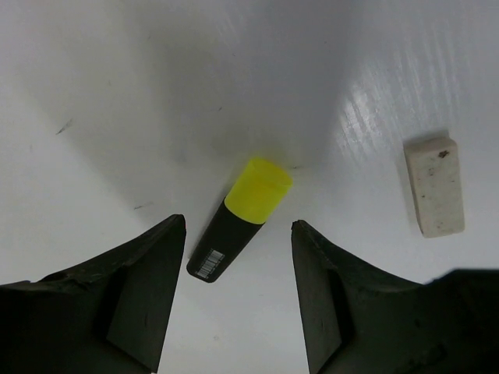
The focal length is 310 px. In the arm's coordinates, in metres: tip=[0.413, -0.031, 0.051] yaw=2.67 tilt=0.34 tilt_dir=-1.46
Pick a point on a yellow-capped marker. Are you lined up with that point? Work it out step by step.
Yellow-capped marker: pixel (259, 190)
Where the gripper would land: (246, 199)
Offset right in the image ≈ 0.007 m
Offset up in the image ≈ 0.007 m
Image right, in the arm's axes = (cos(yaw), sin(yaw)) = (cos(2.67), sin(2.67)) = (-0.891, 0.454)
Image up, in the arm's axes = (-sin(yaw), cos(yaw)) = (-0.454, -0.891)
Move = offset right * image right + offset up * image up = 0.007 * (-0.891, 0.454) + 0.007 * (-0.454, -0.891) = (-0.009, -0.003) m
Target = tip + move = (0.413, -0.031) + (-0.009, -0.003) = (0.404, -0.034) m
Length of the move = sqrt((-0.009)^2 + (-0.003)^2) = 0.009 m
Lined up (within 0.02 m)? 0.009 < 0.02, so yes
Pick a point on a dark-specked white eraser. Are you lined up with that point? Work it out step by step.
Dark-specked white eraser: pixel (432, 159)
Where the gripper would land: (246, 199)
Offset right in the image ≈ 0.088 m
Offset up in the image ≈ 0.030 m
Image right, in the arm's axes = (cos(yaw), sin(yaw)) = (cos(2.67), sin(2.67)) = (-0.891, 0.454)
Image up, in the arm's axes = (-sin(yaw), cos(yaw)) = (-0.454, -0.891)
Move = offset right * image right + offset up * image up = 0.088 * (-0.891, 0.454) + 0.030 * (-0.454, -0.891) = (-0.092, 0.013) m
Target = tip + move = (0.413, -0.031) + (-0.092, 0.013) = (0.321, -0.018) m
Length of the move = sqrt((-0.092)^2 + 0.013^2) = 0.093 m
Lined up (within 0.02 m)? 0.093 >= 0.02, so no
